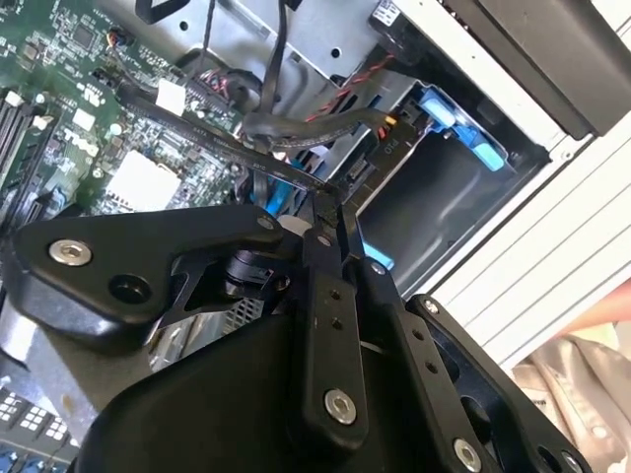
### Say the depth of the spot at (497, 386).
About 9.3 centimeters from the camera.

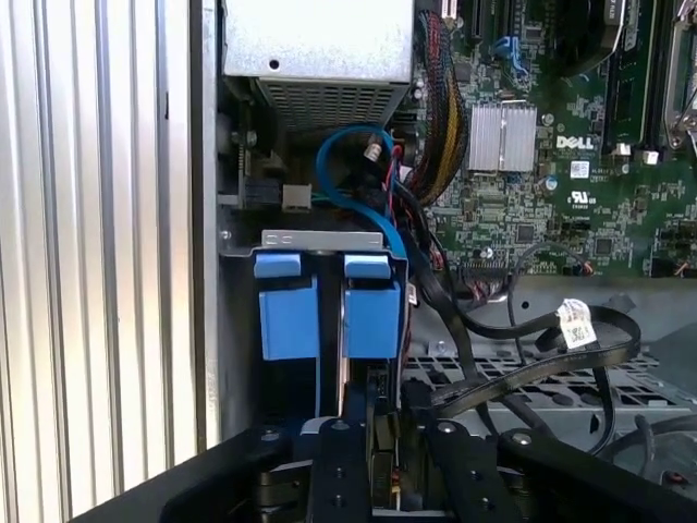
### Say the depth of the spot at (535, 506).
About 9.6 centimeters from the camera.

